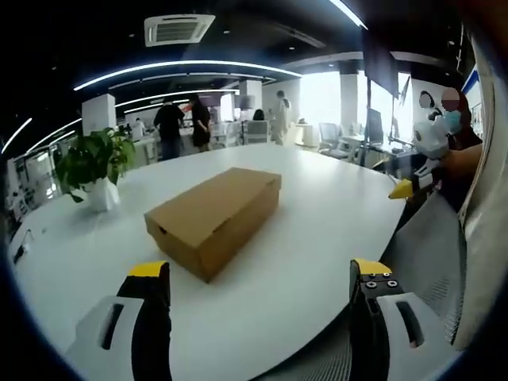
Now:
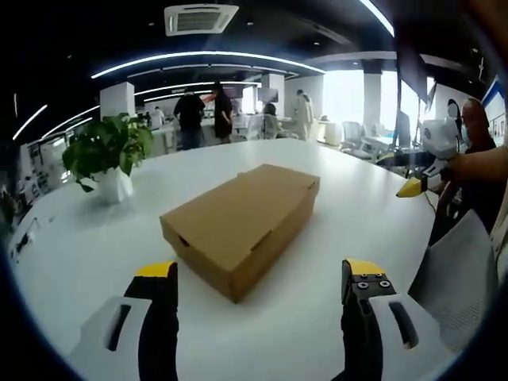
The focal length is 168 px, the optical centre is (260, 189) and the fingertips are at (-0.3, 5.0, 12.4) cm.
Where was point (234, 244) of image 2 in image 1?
[201, 228]
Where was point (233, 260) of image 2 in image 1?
[198, 240]
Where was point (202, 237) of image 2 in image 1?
[177, 226]
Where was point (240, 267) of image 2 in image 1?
[203, 244]
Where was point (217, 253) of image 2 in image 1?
[187, 235]
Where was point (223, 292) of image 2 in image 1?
[196, 273]
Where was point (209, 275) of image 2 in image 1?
[184, 258]
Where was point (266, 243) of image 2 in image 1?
[227, 227]
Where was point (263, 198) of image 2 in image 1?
[228, 194]
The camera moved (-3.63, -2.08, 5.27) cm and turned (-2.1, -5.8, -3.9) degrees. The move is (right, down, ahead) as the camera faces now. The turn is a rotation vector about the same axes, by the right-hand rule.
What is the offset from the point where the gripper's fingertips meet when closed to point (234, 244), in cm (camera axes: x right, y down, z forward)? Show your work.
Match in image 1: (201, 228)
Lens distortion: small
With the camera's turn undone = (201, 228) rotated by (2.1, 5.8, 3.9) degrees = (218, 217)
Shift in y = 217 − 244 = -27 px
Pixels from centre = 217 − 189 = 28 px
Depth = (focal length × move down − pixels from centre × move ahead) / shift = (168 × (-2.08) − 28 × 5.27) / (-27) = (-349.44 − 147.56) / (-27) = -497 / (-27) = 18.4 cm
Right of the camera ≈ -3.0 cm
Down from the camera ≈ 6.4 cm
Offset = (right, down, depth) − fingertips = (-3.0, 6.4, 18.4) − (-0.3, 5.0, 12.4) = (-2.7, 1.4, 6.0) cm
If I closed now, would that point be between the fingertips? no
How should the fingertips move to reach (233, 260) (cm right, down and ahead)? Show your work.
Match in image 1: (198, 240)
Lens distortion: small
With the camera's turn undone = (198, 240) rotated by (2.1, 5.8, 3.9) degrees = (214, 228)
Shift in y = 228 − 260 = -32 px
Pixels from centre = 228 − 189 = 39 px
Depth = (focal length × move down − pixels from centre × move ahead) / shift = (168 × (-2.08) − 39 × 5.27) / (-32) = (-349.44 − 205.53) / (-32) = -554.97 / (-32) = 17.3 cm
Right of the camera ≈ -2.9 cm
Down from the camera ≈ 7.9 cm
Offset = (right, down, depth) − fingertips = (-2.9, 7.9, 17.3) − (-0.3, 5.0, 12.4) = (-2.6, 2.9, 4.9) cm
If I closed now, would that point be between the fingertips? no
